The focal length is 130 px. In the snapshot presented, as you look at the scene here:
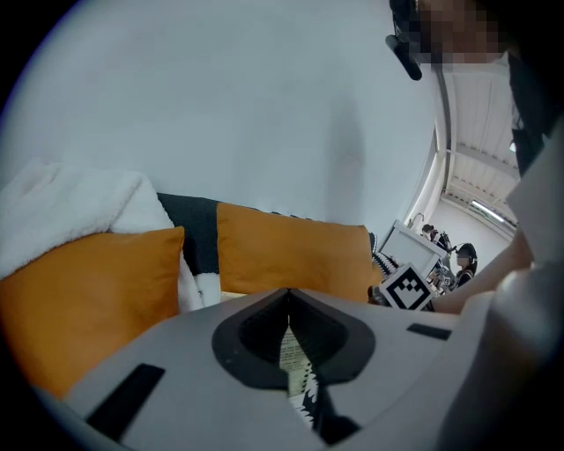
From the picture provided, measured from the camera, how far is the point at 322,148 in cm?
37.2

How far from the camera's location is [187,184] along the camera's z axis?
256 mm

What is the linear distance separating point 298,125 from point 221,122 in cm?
19.5

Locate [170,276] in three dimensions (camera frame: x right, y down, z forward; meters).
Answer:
(-0.177, 0.079, 0.164)

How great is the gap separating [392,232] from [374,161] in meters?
0.880

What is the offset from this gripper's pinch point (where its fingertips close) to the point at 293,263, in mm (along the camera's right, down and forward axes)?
(12, 21, 144)

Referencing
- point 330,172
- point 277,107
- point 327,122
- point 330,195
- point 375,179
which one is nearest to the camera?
point 277,107

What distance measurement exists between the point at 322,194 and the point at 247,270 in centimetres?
36.7

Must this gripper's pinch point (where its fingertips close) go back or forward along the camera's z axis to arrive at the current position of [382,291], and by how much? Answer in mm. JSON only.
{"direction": "forward", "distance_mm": 41}

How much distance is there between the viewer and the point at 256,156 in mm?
302

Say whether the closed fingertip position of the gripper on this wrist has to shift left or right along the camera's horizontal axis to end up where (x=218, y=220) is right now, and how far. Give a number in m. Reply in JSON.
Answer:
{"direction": "left", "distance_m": 0.123}

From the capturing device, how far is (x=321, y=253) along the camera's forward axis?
0.974 ft

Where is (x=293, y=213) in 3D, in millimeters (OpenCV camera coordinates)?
(31, -40, 434)

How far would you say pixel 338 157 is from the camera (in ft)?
1.355

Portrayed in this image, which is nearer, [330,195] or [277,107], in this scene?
[277,107]

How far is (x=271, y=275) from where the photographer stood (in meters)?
0.229

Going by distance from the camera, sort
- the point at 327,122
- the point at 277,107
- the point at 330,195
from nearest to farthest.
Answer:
the point at 277,107 → the point at 327,122 → the point at 330,195

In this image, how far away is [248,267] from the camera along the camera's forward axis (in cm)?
22.0

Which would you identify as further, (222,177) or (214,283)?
(222,177)

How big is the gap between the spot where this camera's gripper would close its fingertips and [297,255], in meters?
0.155

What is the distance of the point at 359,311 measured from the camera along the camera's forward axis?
0.062 metres

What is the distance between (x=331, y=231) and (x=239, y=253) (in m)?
0.240

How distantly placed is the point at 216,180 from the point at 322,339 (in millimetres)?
336

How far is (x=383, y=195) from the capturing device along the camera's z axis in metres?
0.691

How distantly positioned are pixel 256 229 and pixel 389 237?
1.340m

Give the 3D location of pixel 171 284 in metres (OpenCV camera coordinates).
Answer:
(-0.178, 0.094, 0.164)

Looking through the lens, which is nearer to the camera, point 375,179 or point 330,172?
point 330,172
